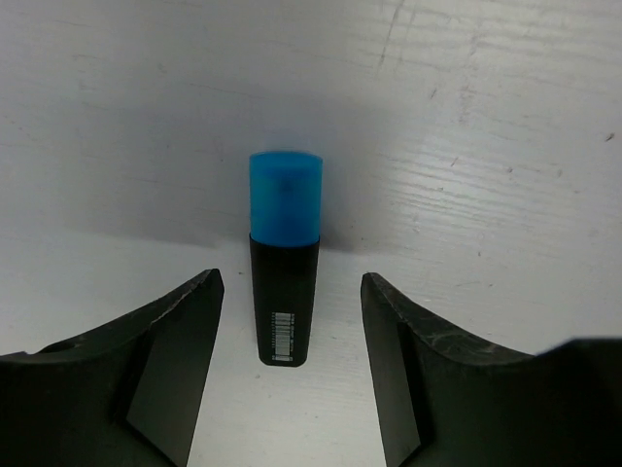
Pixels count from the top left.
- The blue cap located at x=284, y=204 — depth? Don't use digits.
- five inches
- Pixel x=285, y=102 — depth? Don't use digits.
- five inches
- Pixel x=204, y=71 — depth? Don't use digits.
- five inches
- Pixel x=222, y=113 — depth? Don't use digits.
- five inches
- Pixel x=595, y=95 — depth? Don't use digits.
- five inches
